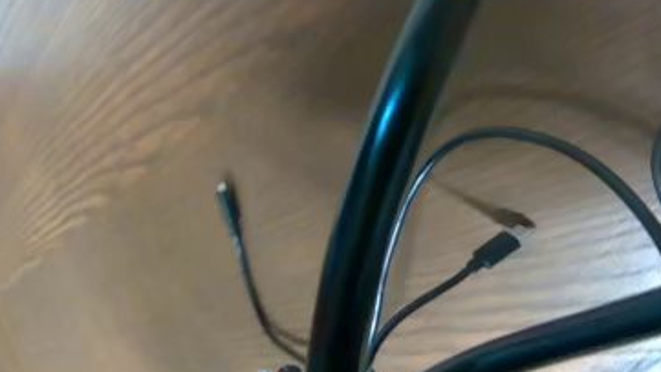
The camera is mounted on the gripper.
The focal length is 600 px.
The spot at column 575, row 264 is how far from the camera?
22.4 centimeters
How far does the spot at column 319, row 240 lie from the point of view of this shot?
31.8 centimeters
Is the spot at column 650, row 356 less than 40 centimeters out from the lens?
yes
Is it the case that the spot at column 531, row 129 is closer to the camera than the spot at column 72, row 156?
yes
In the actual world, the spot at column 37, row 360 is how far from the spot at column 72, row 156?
39.0 centimeters
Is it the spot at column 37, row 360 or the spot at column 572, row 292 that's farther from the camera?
the spot at column 37, row 360
